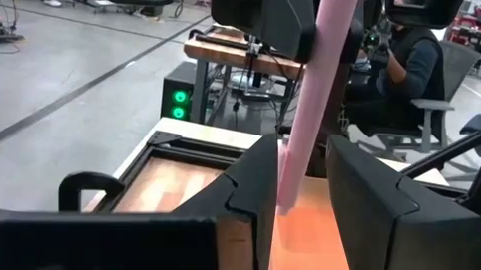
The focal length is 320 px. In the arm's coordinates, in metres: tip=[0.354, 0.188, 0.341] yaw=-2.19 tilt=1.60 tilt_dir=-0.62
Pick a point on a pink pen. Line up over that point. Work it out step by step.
Pink pen: at (330, 52)
Where the gripper would land: (307, 150)
Offset right in the image ≈ 0.001 m
Offset up in the image ≈ 0.002 m
Image right, in the arm's axes = (cos(yaw), sin(yaw)) = (cos(-2.19), sin(-2.19)) = (-0.580, -0.814)
Image up, in the arm's axes = (-sin(yaw), cos(yaw)) = (0.814, -0.580)
Move = offset right * image right + offset up * image up = 0.001 * (-0.580, -0.814) + 0.002 * (0.814, -0.580) = (0.001, -0.002) m
Goal = tip + move = (0.354, 0.188) + (0.001, -0.002) = (0.355, 0.186) m
Length of the move = sqrt(0.001^2 + (-0.002)^2) = 0.002 m
Already lined up (within 0.02 m)? 0.002 < 0.02, so yes
